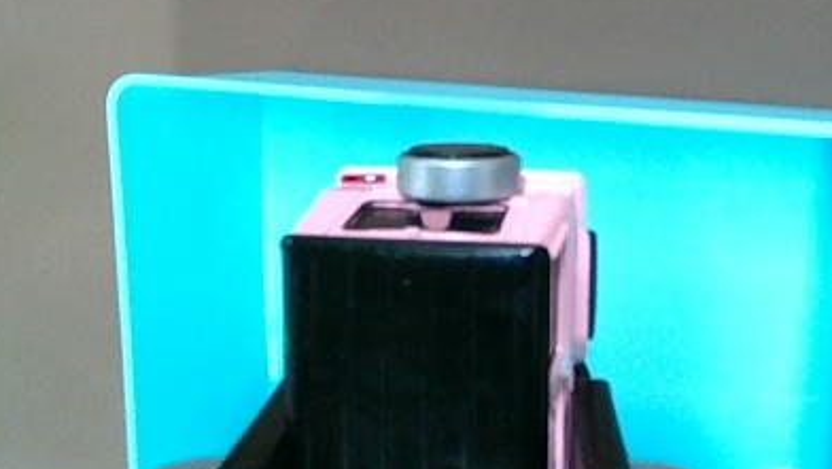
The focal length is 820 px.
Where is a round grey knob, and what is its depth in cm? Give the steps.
Pixel: (442, 172)
Edge pixels: (397, 175), (518, 175)
Size in the image = 518 - 397 = 121 px
Physical size ~ 2.0 cm
Distance from the camera = focal length * physical size / size in the image = 820 * 2.0 / 121 = 13.6 cm
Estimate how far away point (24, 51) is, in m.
0.446
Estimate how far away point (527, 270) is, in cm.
11.8
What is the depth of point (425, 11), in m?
0.380
